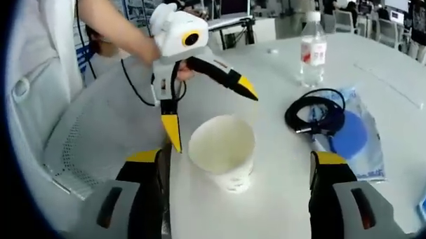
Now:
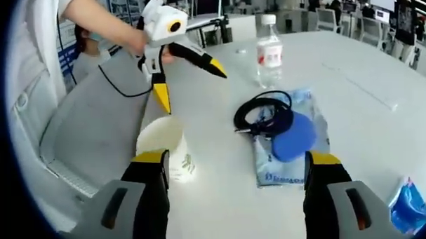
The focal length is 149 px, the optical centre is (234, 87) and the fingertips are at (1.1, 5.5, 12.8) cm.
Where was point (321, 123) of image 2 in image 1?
[369, 119]
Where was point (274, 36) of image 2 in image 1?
[318, 33]
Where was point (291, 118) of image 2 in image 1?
[343, 116]
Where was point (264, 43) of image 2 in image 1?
[310, 40]
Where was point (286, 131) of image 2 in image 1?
[341, 129]
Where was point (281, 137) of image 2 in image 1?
[338, 135]
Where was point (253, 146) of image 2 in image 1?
[312, 145]
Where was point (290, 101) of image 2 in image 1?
[343, 98]
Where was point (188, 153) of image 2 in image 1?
[252, 158]
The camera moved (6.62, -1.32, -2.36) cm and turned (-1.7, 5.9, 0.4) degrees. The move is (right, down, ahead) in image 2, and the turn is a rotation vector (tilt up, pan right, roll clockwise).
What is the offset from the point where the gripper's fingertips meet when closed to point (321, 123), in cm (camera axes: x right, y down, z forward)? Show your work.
Match in image 1: (369, 119)
Lens distortion: too large to triangulate
Depth ~ 22.5 cm
Right of the camera ~ 15.5 cm
Down from the camera ~ 6.3 cm
Offset = (right, down, depth) - fingertips = (15.5, 6.3, 22.5) - (1.1, 5.5, 12.8) = (14.4, 0.8, 9.7) cm
Between the fingers? no
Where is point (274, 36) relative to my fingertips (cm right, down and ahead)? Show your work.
Match in image 1: (318, 33)
Lens distortion: too large to triangulate
Depth ~ 30.1 cm
Right of the camera ~ 8.6 cm
Down from the camera ~ -10.9 cm
Offset = (right, down, depth) - fingertips = (8.6, -10.9, 30.1) - (1.1, 5.5, 12.8) = (7.5, -16.4, 17.3) cm
Between the fingers? no
